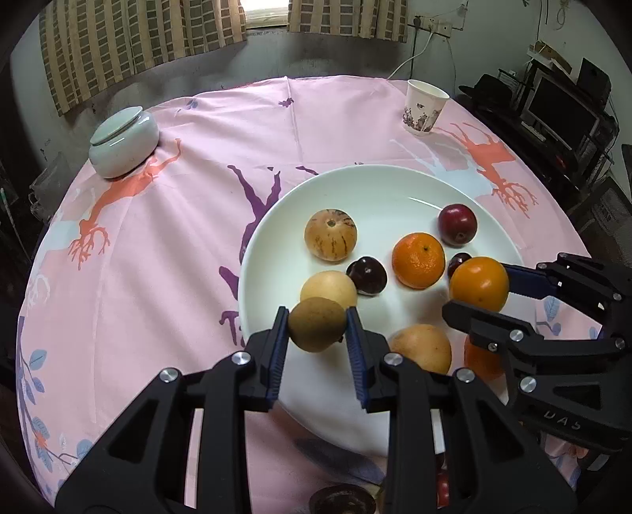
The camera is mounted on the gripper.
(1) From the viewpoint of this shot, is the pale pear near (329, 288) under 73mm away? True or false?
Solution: False.
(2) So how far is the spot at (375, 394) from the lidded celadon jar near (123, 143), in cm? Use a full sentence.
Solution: distance from the spot at (375, 394) to the lidded celadon jar near (123, 143) is roughly 42.1cm
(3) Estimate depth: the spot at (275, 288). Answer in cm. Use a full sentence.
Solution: The spot at (275, 288) sits 17.8cm from the camera.
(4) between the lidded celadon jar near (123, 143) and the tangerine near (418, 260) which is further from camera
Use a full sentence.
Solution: Between the lidded celadon jar near (123, 143) and the tangerine near (418, 260), the one lying at greater depth is the lidded celadon jar.
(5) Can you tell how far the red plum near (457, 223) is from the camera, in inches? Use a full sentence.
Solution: From the lens, the red plum near (457, 223) is about 7.6in away.
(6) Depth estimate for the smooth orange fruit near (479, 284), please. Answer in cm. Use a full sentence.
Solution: Looking through the camera, the smooth orange fruit near (479, 284) is about 11.0cm away.
